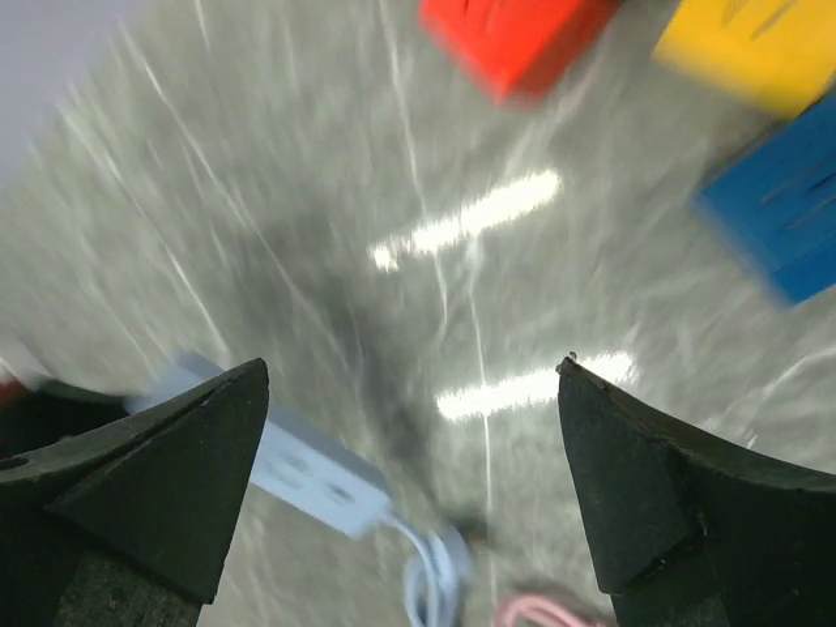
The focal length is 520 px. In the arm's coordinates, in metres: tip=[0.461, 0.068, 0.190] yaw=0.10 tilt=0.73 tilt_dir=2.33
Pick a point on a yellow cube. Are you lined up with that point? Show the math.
Yellow cube: pixel (764, 48)
Going straight down, the gripper lands at: (569, 257)
Offset right in the image ≈ 0.078 m
Offset up in the image ≈ 0.097 m
Image right, in the arm's axes = (cos(yaw), sin(yaw)) = (cos(0.10), sin(0.10)) = (0.995, 0.100)
Image up, in the arm's axes = (-sin(yaw), cos(yaw)) = (-0.100, 0.995)
Move = offset right * image right + offset up * image up = 0.078 * (0.995, 0.100) + 0.097 * (-0.100, 0.995) = (0.068, 0.104) m
New position = tip + move = (0.461, 0.068) + (0.068, 0.104) = (0.529, 0.172) m
Distance to move = sqrt(0.068^2 + 0.104^2) = 0.124 m
Lined up (within 0.02 m)? 0.124 >= 0.02, so no
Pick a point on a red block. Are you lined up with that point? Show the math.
Red block: pixel (517, 45)
Going straight down, the gripper lands at: (569, 257)
Offset right in the image ≈ -0.016 m
Offset up in the image ≈ 0.104 m
Image right, in the arm's axes = (cos(yaw), sin(yaw)) = (cos(0.10), sin(0.10)) = (0.995, 0.100)
Image up, in the arm's axes = (-sin(yaw), cos(yaw)) = (-0.100, 0.995)
Move = offset right * image right + offset up * image up = -0.016 * (0.995, 0.100) + 0.104 * (-0.100, 0.995) = (-0.026, 0.102) m
New position = tip + move = (0.461, 0.068) + (-0.026, 0.102) = (0.435, 0.170) m
Distance to move = sqrt((-0.026)^2 + 0.102^2) = 0.105 m
Lined up (within 0.02 m)? 0.105 >= 0.02, so no
